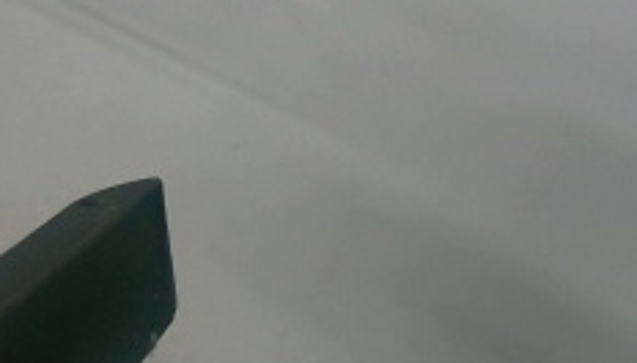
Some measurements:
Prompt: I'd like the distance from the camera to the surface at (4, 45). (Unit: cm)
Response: Maybe 22.2 centimetres.

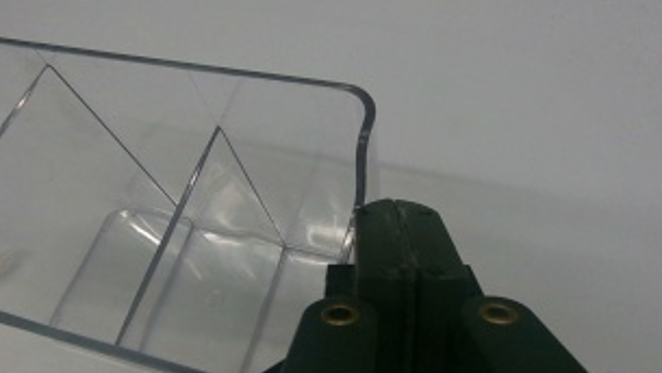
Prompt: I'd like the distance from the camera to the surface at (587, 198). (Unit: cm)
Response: Maybe 18.9 centimetres.

